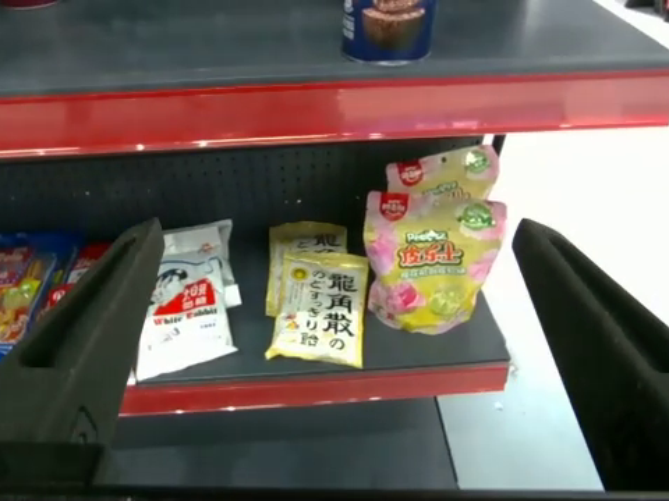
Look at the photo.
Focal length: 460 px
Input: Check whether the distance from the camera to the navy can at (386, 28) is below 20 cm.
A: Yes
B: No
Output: B
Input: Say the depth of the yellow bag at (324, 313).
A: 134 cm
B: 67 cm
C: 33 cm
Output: B
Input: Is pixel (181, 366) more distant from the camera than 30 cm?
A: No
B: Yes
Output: B
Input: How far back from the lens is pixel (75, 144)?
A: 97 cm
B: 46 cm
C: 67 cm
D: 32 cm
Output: D
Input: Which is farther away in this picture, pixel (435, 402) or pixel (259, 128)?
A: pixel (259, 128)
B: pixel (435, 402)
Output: B
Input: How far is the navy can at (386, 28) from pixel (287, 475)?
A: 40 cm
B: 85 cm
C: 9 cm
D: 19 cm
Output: B
